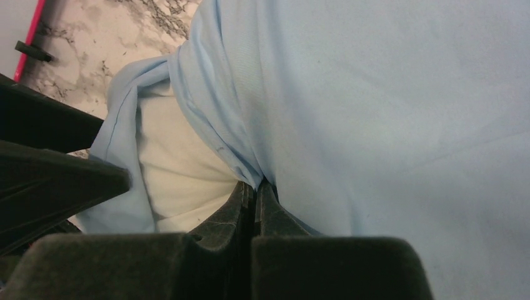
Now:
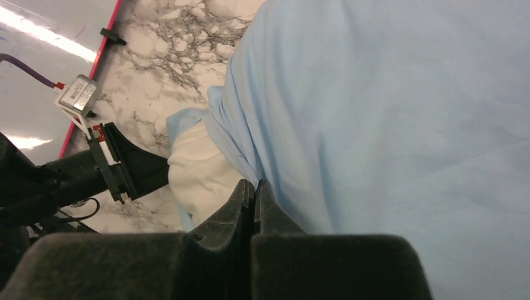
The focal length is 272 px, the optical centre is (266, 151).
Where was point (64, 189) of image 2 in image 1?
moved
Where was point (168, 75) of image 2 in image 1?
[150, 15]
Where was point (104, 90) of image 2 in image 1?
[63, 23]
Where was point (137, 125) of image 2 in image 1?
[107, 81]
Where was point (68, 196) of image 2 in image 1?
moved
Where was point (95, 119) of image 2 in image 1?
[53, 64]
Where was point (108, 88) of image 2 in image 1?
[68, 21]
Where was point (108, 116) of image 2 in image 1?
[69, 63]
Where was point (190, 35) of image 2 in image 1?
out of view
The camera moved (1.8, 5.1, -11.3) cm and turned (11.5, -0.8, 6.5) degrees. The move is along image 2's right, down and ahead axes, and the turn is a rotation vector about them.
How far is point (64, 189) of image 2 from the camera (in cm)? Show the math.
Match in image 1: it moved, so can't triangulate
Estimated depth ≈ 30.5 cm
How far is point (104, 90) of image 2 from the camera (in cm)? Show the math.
Match in image 1: (63, 23)
Lens distortion: small
With the camera's turn undone = (63, 23) rotated by (-11.5, 0.8, -6.5) degrees = (72, 107)
Shift in x = 72 − 104 = -32 px
Pixels from centre = 72 − 266 = -194 px
Depth = (focal length × move right − pixels from centre × move ahead) ÷ shift = (272 × 1.8 − (-194) × (-11.3)) ÷ (-32) = (489.6 − 2192.2) ÷ (-32) = -1702.6 ÷ (-32) = 53.2 cm
